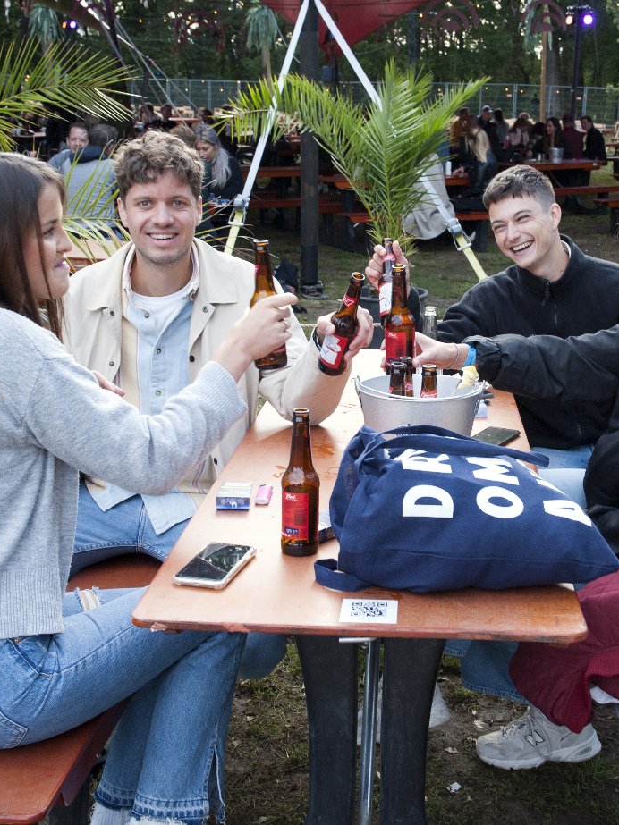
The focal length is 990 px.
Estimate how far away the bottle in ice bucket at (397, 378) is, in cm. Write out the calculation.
Edge pixels: (399, 358), (399, 395)
True span ≈ 9.1 cm
Span in pixels = 395 - 358 = 37 px
Distance from the camera = focal length · true span / span in pixels = 990 · 9.1 / 37 = 243.5 cm
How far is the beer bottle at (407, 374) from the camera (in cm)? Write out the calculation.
Edge pixels: (405, 357), (410, 396)
True span ≈ 10.0 cm
Span in pixels = √((410 - 405)² + (396 - 357)²) = 39 px
Distance from the camera = focal length · true span / span in pixels = 990 · 10.0 / 39 = 253.8 cm
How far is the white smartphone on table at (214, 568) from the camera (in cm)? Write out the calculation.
Edge pixels: (173, 581), (256, 550)
True span ≈ 16.4 cm
Span in pixels = √((256 - 173)² + (581 - 550)²) = 89 px
Distance from the camera = focal length · true span / span in pixels = 990 · 16.4 / 89 = 182.4 cm
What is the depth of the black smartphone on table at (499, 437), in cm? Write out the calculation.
Edge pixels: (472, 436), (520, 433)
True span ≈ 12.7 cm
Span in pixels = √((520 - 472)² + (436 - 433)²) = 48 px
Distance from the camera = focal length · true span / span in pixels = 990 · 12.7 / 48 = 261.9 cm
